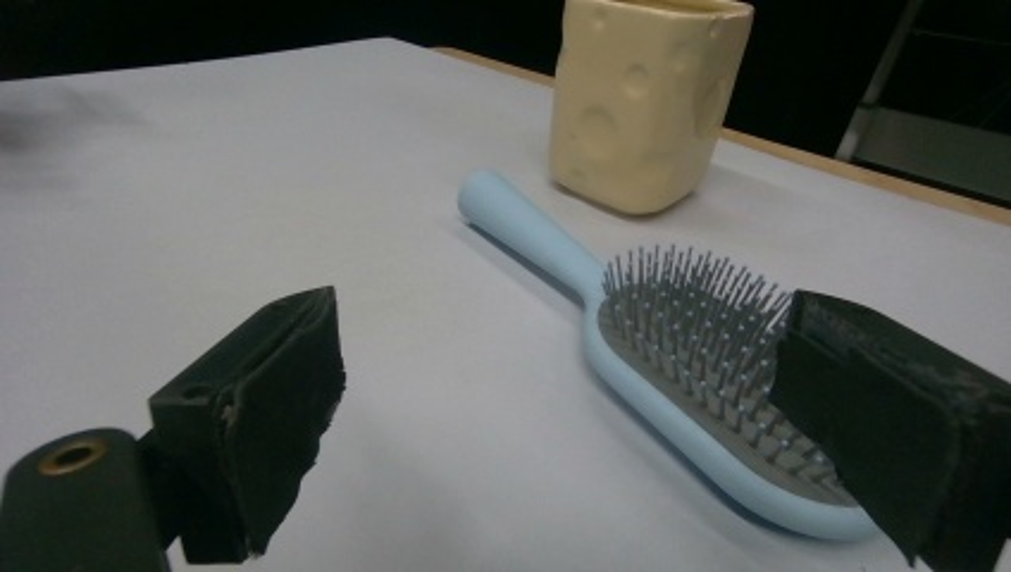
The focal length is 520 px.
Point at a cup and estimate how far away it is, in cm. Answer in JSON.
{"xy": [652, 53], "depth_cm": 25.2}
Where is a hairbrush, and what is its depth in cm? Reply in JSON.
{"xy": [683, 318], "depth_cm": 18.9}
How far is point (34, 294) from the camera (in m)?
0.221
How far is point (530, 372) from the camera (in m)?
0.202
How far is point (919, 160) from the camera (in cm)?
146.6
